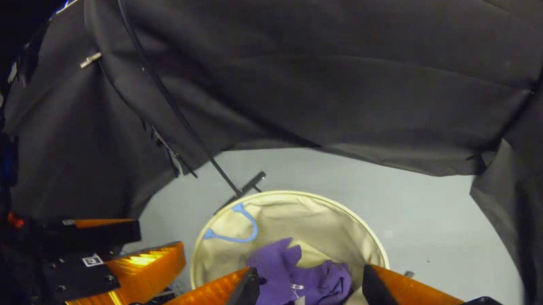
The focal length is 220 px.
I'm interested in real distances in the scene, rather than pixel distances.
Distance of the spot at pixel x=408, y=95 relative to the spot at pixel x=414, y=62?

0.152 meters

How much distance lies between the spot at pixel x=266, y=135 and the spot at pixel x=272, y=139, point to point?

0.042 meters

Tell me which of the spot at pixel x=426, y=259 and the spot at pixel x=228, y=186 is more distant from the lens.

The spot at pixel x=228, y=186

